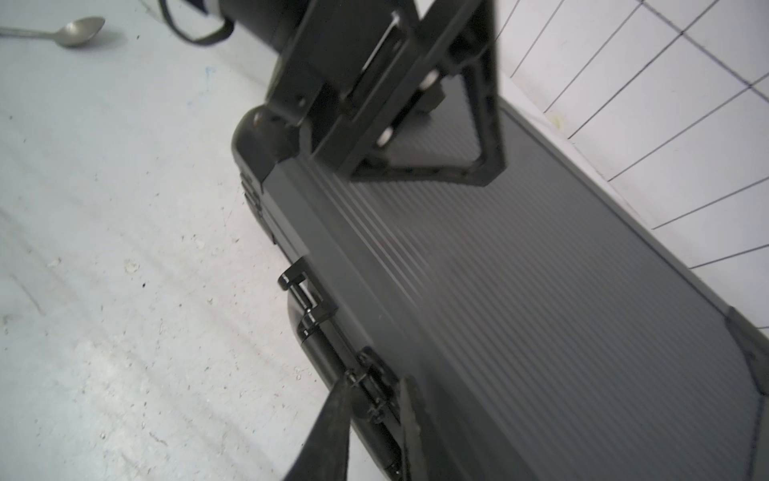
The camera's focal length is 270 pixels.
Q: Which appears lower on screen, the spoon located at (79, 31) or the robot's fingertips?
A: the robot's fingertips
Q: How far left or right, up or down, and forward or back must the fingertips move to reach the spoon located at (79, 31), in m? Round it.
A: left by 0.31 m, up by 0.14 m, forward by 0.27 m
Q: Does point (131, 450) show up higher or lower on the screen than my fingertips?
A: lower
